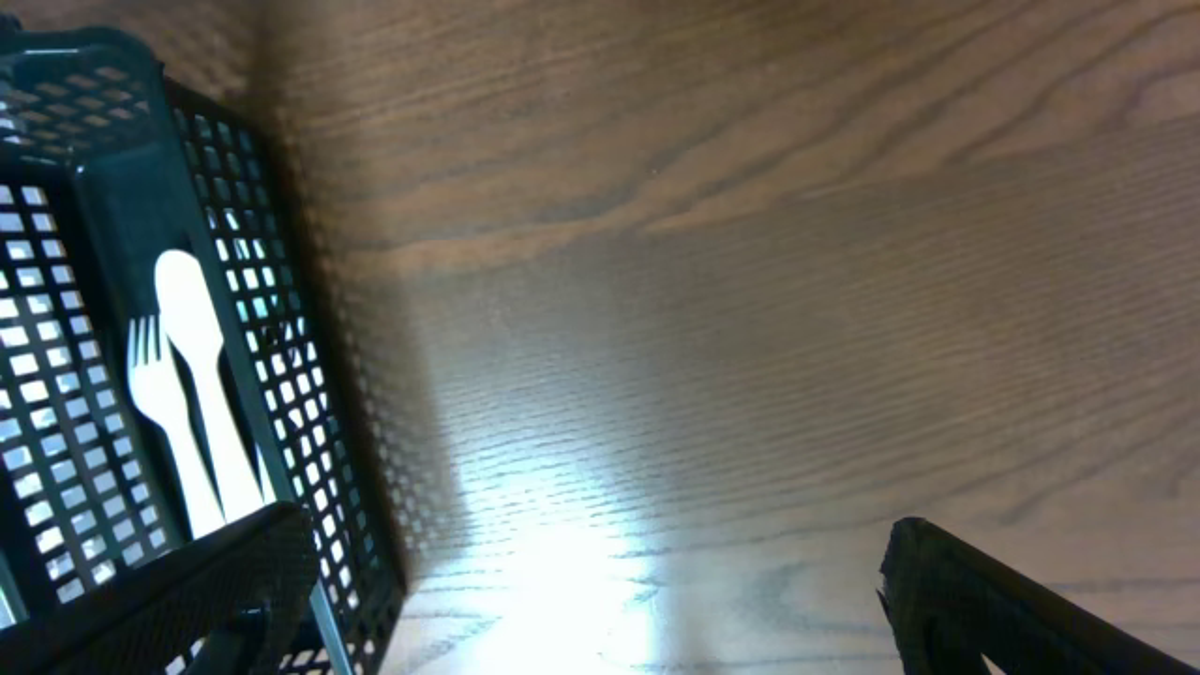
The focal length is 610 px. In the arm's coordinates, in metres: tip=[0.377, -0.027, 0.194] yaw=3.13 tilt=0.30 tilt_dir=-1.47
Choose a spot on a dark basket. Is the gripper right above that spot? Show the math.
Dark basket: pixel (139, 177)
Where the gripper would land: (611, 352)
Gap right in the image: about -0.229 m
Gap up in the image: about 0.084 m
Image right, in the arm's axes = (cos(yaw), sin(yaw)) = (cos(3.13), sin(3.13)) = (-1.000, 0.012)
Image up, in the arm's axes = (-sin(yaw), cos(yaw)) = (-0.012, -1.000)
Move = gap right * image right + gap up * image up = -0.229 * (-1.000, 0.012) + 0.084 * (-0.012, -1.000) = (0.228, -0.087) m
Target = tip + move = (0.377, -0.027) + (0.228, -0.087) = (0.605, -0.114) m
Distance to move = sqrt(0.228^2 + (-0.087)^2) = 0.244 m
Lined up (within 0.02 m)? 0.244 >= 0.02, so no
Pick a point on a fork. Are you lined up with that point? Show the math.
Fork: pixel (156, 387)
Where the gripper would land: (611, 352)
Gap right in the image: about -0.227 m
Gap up in the image: about -0.019 m
Image right, in the arm's axes = (cos(yaw), sin(yaw)) = (cos(3.13), sin(3.13)) = (-1.000, 0.012)
Image up, in the arm's axes = (-sin(yaw), cos(yaw)) = (-0.012, -1.000)
Move = gap right * image right + gap up * image up = -0.227 * (-1.000, 0.012) + (-0.019) * (-0.012, -1.000) = (0.227, 0.016) m
Target = tip + move = (0.377, -0.027) + (0.227, 0.016) = (0.604, -0.011) m
Distance to move = sqrt(0.227^2 + 0.016^2) = 0.228 m
Lined up (within 0.02 m)? 0.228 >= 0.02, so no
